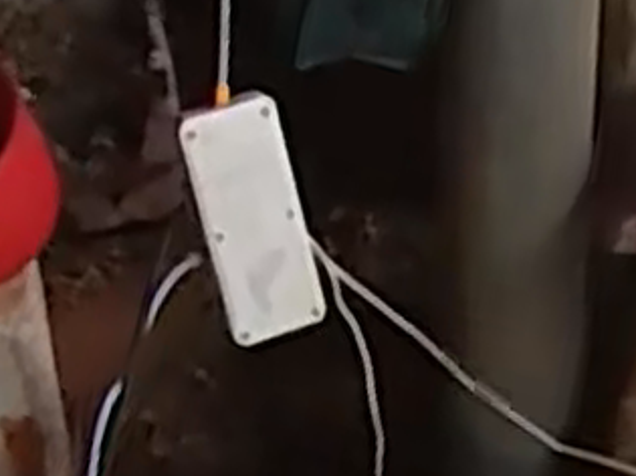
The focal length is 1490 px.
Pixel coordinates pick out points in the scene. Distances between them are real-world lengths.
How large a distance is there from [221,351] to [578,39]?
1.218 m

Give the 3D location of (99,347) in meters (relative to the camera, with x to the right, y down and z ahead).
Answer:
(-0.386, 0.195, 2.630)

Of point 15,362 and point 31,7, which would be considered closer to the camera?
point 15,362

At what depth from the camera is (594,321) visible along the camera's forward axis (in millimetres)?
1497

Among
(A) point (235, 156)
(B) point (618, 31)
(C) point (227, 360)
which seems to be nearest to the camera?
(A) point (235, 156)

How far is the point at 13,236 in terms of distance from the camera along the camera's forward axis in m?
2.127

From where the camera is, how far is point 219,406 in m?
2.390

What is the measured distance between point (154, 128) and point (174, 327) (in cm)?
36.9

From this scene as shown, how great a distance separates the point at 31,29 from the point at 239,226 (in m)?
1.549

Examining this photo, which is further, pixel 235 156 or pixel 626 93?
pixel 626 93

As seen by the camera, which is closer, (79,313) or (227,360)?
(227,360)

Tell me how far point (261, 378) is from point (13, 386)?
18.22 inches

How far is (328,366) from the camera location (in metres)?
2.323

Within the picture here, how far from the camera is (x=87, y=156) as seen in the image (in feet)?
8.245

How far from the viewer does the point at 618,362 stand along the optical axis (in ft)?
4.912

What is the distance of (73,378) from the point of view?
2.673m

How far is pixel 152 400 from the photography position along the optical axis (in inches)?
95.55

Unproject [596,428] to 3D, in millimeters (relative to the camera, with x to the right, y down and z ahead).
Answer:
(283, 194, 1536)

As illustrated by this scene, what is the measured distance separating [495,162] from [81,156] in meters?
1.211

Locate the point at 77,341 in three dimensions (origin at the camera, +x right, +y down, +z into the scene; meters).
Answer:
(-0.432, 0.187, 2.671)

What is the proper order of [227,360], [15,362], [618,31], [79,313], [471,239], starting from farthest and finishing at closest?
[79,313], [227,360], [15,362], [471,239], [618,31]

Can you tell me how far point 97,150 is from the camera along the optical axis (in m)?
2.519

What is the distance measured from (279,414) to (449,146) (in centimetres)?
97.7
